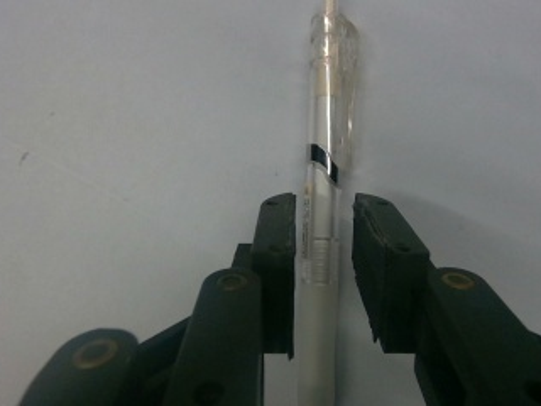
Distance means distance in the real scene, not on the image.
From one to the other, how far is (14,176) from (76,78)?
0.139ft

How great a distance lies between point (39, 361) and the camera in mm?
133

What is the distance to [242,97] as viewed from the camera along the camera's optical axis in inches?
5.06

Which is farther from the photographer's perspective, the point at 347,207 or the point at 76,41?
the point at 76,41

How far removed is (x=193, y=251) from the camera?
128mm

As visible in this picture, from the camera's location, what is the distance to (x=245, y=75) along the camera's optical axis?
12.9cm

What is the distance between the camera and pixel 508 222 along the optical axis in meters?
0.116

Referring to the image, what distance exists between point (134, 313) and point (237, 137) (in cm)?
7.0

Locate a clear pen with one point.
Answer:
(323, 170)

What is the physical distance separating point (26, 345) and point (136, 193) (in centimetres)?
6.6

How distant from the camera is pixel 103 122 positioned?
135 millimetres

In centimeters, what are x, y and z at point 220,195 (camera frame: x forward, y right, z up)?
(12.8, -1.7, 0.3)

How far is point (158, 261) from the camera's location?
0.129 metres

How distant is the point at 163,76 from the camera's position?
5.23 inches

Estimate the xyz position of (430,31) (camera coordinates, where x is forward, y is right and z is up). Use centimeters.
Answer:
(12.1, 5.4, 5.8)

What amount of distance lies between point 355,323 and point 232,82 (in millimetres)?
93

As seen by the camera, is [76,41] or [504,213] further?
[76,41]
